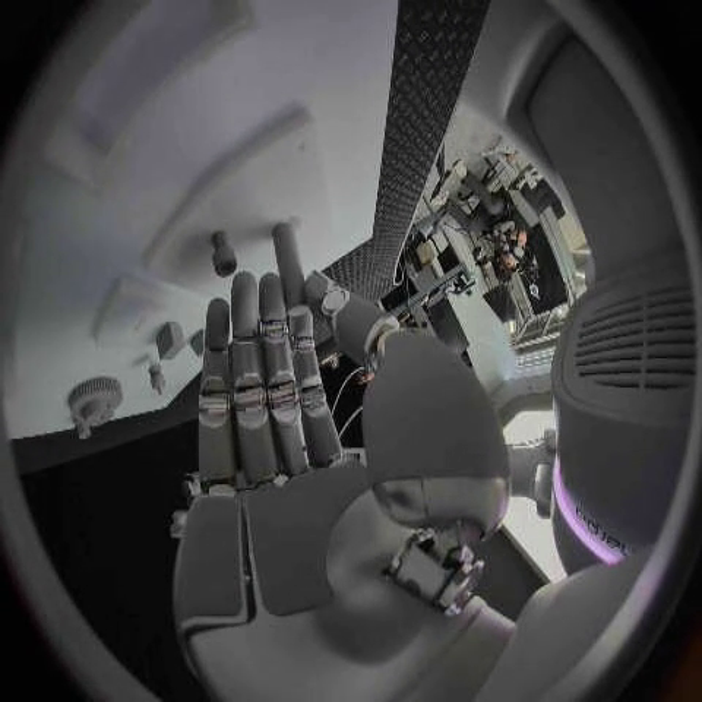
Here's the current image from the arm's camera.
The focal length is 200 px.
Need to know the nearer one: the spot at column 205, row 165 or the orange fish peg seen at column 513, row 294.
not in frame
Straight-line distance, the peg seen at column 223, row 253 to the spot at column 378, row 243? Use inches.
9.2 inches
